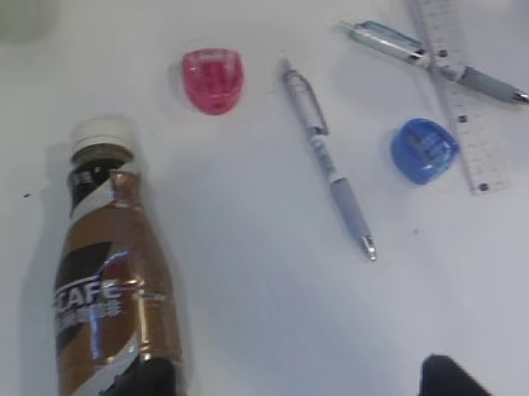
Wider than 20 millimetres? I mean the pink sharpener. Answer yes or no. yes
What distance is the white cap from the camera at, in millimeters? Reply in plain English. The white cap lies at roughly 336 millimetres from the camera.
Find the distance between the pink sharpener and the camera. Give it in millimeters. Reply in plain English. The depth of the pink sharpener is 388 millimetres.
